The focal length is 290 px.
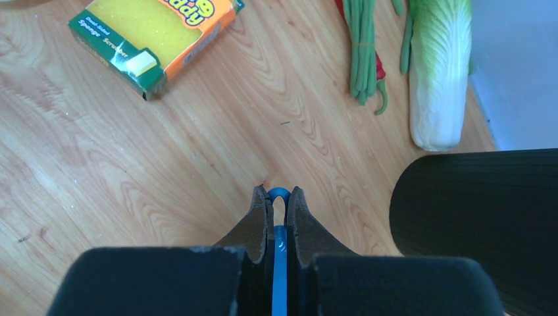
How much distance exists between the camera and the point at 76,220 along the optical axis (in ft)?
0.896

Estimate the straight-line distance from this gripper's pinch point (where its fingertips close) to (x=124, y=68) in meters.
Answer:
0.173

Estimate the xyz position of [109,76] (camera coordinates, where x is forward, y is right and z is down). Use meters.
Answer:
(0.279, -0.173, -0.083)

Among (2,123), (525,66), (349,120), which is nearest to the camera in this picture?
(2,123)

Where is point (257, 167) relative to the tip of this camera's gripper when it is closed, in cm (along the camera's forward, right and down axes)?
(20.0, -3.1, -0.9)

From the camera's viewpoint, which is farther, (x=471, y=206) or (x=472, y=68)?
(x=472, y=68)

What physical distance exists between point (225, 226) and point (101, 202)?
130 mm

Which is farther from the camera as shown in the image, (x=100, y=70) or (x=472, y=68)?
(x=472, y=68)

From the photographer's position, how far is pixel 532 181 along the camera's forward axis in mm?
284

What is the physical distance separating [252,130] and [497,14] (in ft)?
1.420

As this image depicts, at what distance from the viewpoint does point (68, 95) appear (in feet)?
0.874

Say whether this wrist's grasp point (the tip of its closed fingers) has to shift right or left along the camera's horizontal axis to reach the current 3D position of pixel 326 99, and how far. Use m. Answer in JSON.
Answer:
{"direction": "right", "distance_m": 0.059}

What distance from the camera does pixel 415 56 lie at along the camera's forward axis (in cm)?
41.3

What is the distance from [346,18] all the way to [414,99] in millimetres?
158

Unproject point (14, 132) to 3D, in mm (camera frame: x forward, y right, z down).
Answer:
(251, -241, -25)

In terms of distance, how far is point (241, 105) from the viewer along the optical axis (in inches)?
13.25

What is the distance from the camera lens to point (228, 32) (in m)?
0.326

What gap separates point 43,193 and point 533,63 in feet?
2.214

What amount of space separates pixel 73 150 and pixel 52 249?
0.096m

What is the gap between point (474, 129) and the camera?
52.0 centimetres

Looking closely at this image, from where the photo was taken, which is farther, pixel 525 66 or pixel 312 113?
pixel 525 66

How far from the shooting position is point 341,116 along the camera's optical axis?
398 mm

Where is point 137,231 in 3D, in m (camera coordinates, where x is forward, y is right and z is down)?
(0.296, -0.154, 0.074)

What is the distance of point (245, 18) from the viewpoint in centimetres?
33.4

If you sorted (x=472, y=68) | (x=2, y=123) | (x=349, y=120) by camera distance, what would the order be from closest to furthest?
(x=2, y=123)
(x=349, y=120)
(x=472, y=68)

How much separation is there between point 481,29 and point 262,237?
570 mm

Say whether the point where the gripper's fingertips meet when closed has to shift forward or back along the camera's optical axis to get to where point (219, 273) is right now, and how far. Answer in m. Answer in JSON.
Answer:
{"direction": "back", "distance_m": 0.118}
